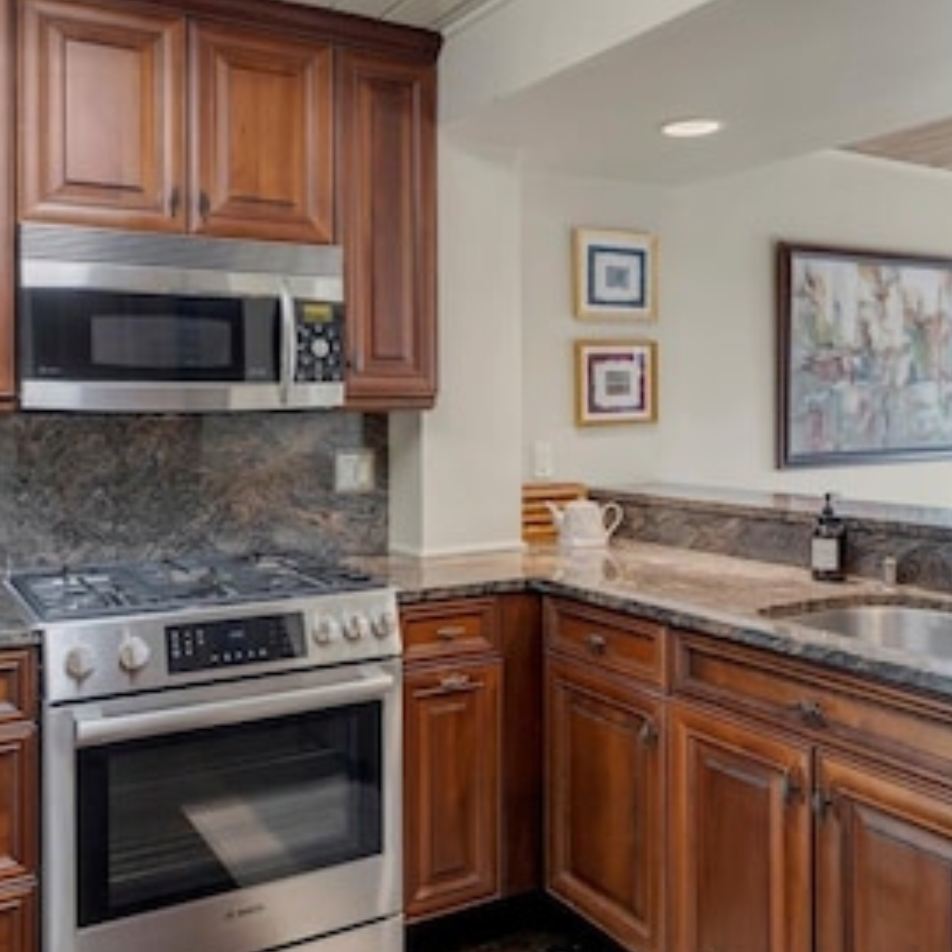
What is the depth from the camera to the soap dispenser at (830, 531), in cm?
266.0
